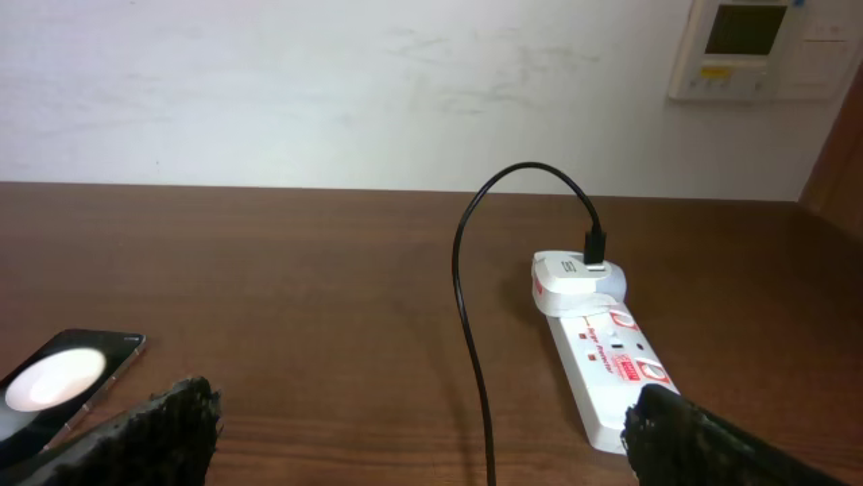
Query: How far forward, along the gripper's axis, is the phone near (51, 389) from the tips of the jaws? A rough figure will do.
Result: 15 cm
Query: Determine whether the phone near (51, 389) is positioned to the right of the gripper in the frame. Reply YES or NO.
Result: NO
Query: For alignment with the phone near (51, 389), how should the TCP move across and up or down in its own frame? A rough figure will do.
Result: left: 26 cm / down: 14 cm
